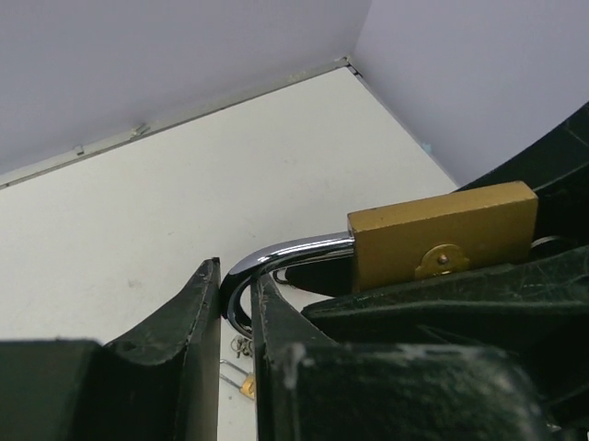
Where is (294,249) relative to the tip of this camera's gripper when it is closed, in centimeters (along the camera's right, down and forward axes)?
(1.9, -0.8, -0.5)

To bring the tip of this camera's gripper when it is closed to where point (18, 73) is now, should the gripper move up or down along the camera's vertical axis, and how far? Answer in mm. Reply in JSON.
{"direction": "up", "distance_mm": 231}

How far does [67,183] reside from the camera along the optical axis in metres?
0.653

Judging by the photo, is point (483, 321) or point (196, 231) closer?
point (483, 321)

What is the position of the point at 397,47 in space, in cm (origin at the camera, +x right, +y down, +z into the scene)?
(21.1, -36.1, 85.4)

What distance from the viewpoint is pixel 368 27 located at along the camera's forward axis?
89.2 cm

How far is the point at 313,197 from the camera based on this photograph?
73.4 centimetres

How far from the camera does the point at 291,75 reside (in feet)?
2.922

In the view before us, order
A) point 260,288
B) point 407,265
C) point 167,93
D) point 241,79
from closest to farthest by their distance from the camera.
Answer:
point 260,288 < point 407,265 < point 167,93 < point 241,79

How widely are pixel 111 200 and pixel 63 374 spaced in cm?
69.2

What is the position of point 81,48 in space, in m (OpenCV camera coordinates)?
(-0.316, -0.257, 0.562)

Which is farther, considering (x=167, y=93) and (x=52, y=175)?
(x=167, y=93)

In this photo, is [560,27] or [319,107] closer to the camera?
[560,27]

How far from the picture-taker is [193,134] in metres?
0.755

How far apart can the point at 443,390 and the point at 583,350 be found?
10.7 cm

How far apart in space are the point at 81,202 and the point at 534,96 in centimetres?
76.4

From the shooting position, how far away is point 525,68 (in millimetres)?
672

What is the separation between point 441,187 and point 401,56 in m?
0.290

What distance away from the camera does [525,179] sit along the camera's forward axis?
0.444ft

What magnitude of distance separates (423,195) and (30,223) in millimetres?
699

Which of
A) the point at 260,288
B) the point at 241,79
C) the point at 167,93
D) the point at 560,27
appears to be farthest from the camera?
the point at 241,79

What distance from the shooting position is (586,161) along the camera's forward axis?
0.415 ft

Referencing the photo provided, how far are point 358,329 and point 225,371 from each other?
0.047m

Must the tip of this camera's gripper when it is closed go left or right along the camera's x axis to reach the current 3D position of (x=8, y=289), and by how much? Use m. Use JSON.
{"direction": "left", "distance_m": 0.408}

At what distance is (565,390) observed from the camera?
0.120m

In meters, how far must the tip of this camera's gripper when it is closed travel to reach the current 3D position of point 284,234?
0.538

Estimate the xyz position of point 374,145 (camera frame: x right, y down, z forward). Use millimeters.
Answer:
(158, -151, 824)
